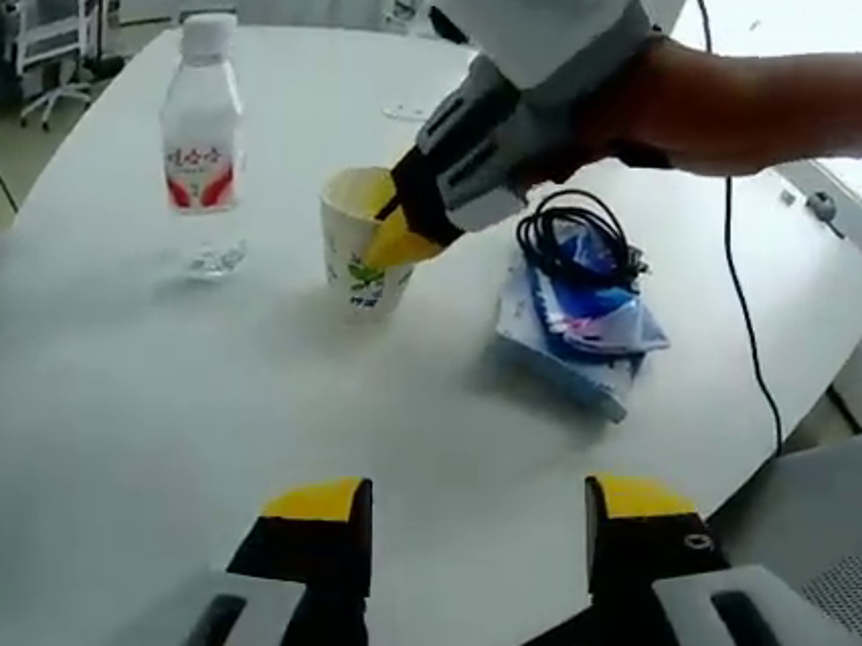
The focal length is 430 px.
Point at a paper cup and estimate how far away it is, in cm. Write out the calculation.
Position in the image: (371, 292)
Opposite edges: (358, 168), (373, 319)
Apparent span = sqrt((373 - 358)^2 + (319 - 168)^2) = 152 px
Actual span ≈ 9.7 cm
Depth = focal length * actual span / apparent span = 430 * 9.7 / 152 = 27.4 cm
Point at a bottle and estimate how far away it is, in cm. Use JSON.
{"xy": [205, 106], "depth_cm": 18.0}
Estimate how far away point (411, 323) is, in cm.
29.1
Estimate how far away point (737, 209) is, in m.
0.790
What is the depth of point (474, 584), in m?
0.177
